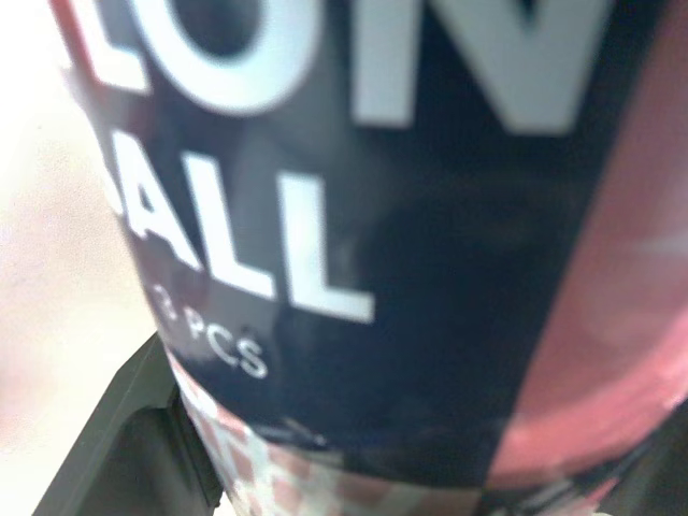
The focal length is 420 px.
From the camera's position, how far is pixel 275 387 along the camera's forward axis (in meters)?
0.065

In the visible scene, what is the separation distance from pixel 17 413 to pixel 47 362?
16mm

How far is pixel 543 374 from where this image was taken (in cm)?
5.6

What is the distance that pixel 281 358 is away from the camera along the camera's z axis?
61 mm

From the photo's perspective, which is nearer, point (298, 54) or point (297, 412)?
point (298, 54)

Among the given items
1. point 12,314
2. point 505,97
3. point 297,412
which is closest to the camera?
point 505,97

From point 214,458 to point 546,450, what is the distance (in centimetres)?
5.2

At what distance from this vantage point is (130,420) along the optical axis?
61 millimetres

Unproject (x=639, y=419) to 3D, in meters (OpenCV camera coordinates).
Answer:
(0.045, 0.025, 0.064)

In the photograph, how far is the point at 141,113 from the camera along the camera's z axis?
2.02 inches

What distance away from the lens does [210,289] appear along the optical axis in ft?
0.199

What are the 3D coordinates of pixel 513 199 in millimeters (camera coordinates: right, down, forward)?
(18, -6, 45)

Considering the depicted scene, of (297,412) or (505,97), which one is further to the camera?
(297,412)

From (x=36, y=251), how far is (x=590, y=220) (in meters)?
0.143

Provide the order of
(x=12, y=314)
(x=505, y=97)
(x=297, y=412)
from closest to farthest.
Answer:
(x=505, y=97), (x=297, y=412), (x=12, y=314)

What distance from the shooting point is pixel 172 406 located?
0.064 m

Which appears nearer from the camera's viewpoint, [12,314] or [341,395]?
[341,395]

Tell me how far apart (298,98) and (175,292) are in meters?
0.037

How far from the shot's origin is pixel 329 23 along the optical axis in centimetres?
4.0

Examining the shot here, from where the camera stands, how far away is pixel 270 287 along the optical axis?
0.184 feet

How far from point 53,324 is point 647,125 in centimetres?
14.6

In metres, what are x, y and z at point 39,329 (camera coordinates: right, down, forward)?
(-0.091, 0.021, 0.124)

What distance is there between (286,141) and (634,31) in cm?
3.5
